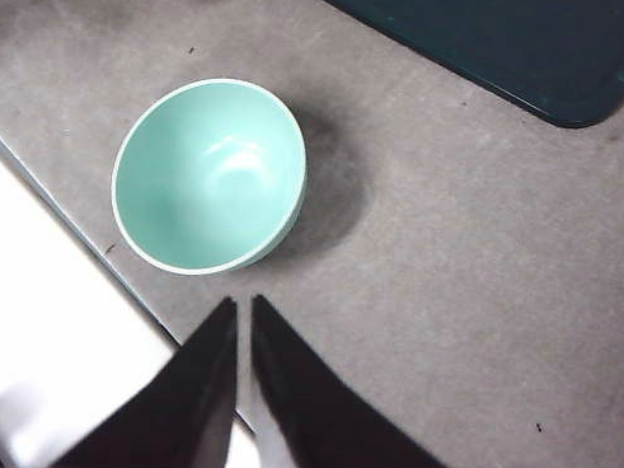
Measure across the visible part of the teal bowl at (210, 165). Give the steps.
Real size ≈ 11.7 cm
Opposite edges: (209, 80), (209, 272)
Apparent size = 272 - 80 = 192 px
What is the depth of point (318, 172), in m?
0.368
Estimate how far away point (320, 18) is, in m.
0.406
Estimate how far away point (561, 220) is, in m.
0.311
